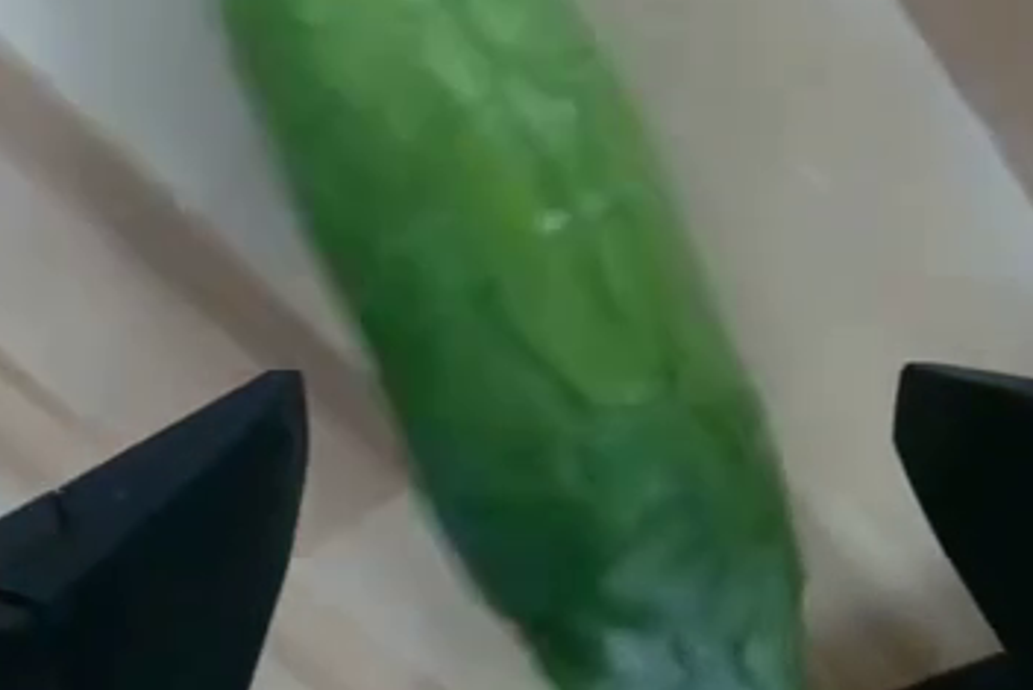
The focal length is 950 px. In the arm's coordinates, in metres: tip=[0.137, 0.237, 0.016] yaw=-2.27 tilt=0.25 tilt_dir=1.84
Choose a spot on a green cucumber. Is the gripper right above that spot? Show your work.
Green cucumber: pixel (476, 242)
Spot straight below the gripper: (612, 405)
Gap right in the image ≈ -0.015 m
Gap up in the image ≈ 0.021 m
Image right, in the arm's axes = (cos(yaw), sin(yaw)) = (cos(-2.27), sin(-2.27)) = (-0.644, -0.765)
Image up, in the arm's axes = (-sin(yaw), cos(yaw)) = (0.765, -0.644)
Move = gap right · image right + gap up · image up = -0.015 · (-0.644, -0.765) + 0.021 · (0.765, -0.644) = (0.026, -0.002) m
Target = tip + move = (0.137, 0.237) + (0.026, -0.002) = (0.163, 0.235) m
Length of the move = √(0.026² + (-0.002)²) = 0.026 m
Lined up (within 0.02 m)? 0.026 ≥ 0.02, so no
